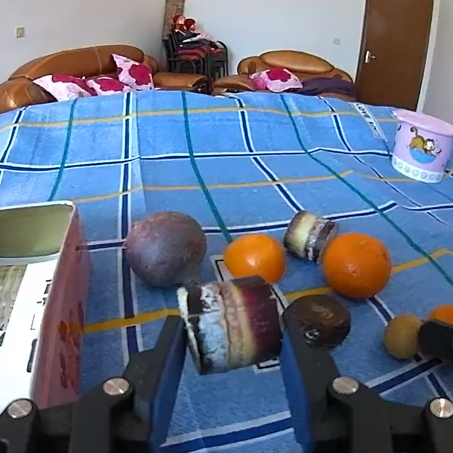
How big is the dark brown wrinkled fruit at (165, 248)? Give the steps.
True size ≈ 4.7 cm
Edges: (127, 256), (205, 241)
Size in pixels = sqrt((205 - 127)^2 + (256 - 241)^2) = 79 px
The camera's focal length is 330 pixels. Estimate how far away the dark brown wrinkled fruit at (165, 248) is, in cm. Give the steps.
Distance = focal length * true size / size in pixels = 330 * 4.7 / 79 = 19.6 cm
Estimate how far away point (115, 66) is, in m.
2.67
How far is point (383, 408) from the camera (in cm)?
6.7
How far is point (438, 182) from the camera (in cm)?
40.3
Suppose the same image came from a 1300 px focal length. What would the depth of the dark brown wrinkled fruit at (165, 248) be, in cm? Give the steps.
Distance = focal length * true size / size in pixels = 1300 * 4.7 / 79 = 77.3 cm
